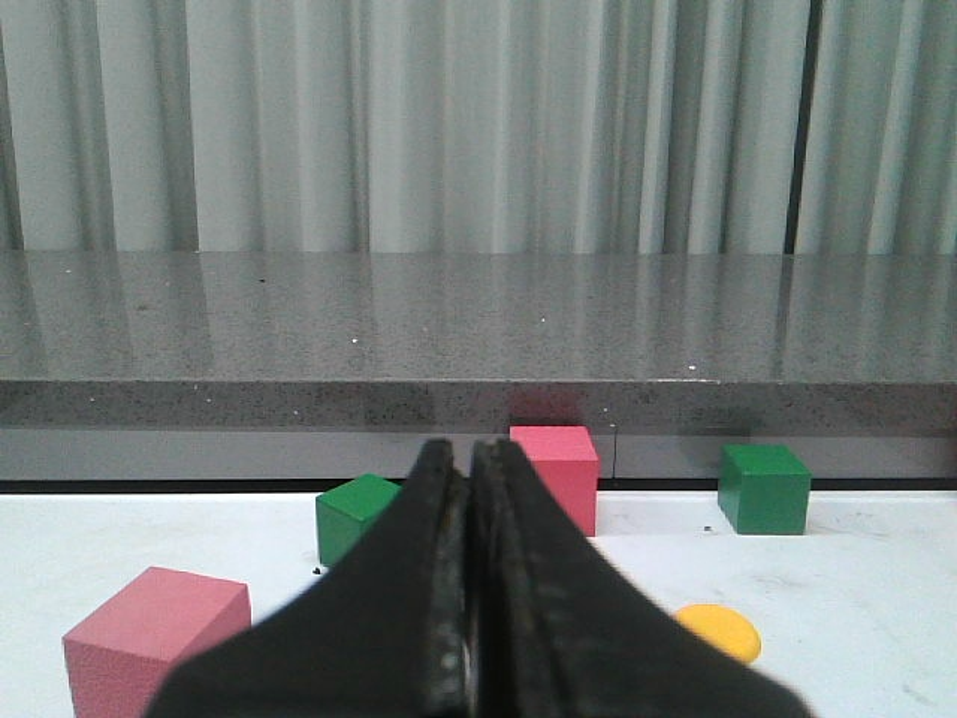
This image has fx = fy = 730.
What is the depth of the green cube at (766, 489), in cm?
50.0
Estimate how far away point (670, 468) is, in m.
0.590
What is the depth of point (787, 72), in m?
1.118
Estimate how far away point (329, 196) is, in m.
1.186
